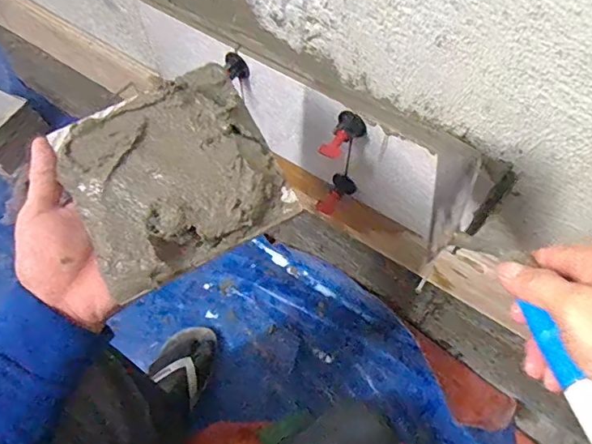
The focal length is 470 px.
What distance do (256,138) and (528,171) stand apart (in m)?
0.24

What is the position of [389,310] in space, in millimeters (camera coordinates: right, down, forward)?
(171, 163, 865)

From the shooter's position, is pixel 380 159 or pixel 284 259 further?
pixel 284 259

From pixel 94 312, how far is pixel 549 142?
37.8 cm

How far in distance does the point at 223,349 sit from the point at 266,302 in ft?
0.38

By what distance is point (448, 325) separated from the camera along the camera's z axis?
0.76m

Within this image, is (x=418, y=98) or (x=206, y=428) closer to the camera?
(x=418, y=98)

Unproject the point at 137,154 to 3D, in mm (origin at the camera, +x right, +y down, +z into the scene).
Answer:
(-118, -50, 353)

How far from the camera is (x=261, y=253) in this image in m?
0.95

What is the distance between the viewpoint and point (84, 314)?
0.35 meters

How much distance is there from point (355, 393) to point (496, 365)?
0.823 ft

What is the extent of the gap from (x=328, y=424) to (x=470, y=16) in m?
0.70

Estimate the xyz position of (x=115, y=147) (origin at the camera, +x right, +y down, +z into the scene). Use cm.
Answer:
(-13.4, -5.6, 35.4)

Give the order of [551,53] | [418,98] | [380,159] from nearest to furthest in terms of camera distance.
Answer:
[551,53]
[418,98]
[380,159]

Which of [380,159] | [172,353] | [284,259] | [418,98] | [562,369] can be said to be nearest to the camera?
[562,369]

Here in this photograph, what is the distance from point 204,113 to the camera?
364mm

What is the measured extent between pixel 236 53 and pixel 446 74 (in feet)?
0.77

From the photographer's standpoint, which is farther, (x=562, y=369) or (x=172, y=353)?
(x=172, y=353)

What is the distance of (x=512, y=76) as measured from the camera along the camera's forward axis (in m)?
0.35

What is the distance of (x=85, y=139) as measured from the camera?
362 millimetres

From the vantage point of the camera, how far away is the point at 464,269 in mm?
574

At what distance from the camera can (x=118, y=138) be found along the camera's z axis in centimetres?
35.7

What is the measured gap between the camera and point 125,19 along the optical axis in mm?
632
